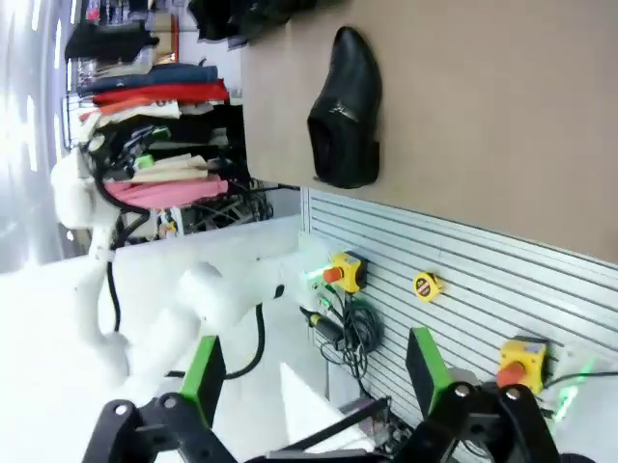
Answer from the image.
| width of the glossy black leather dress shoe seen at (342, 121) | 102 millimeters. |
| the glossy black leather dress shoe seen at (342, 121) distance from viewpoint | 506 millimeters. |
